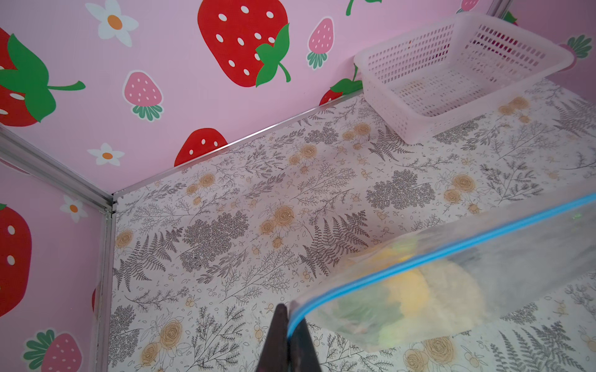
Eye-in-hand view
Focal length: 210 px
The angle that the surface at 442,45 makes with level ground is 78 deg.
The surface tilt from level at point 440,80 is 1 deg.
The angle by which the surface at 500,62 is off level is 82 deg.
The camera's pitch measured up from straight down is 34 deg.
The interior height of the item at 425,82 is 4 in.
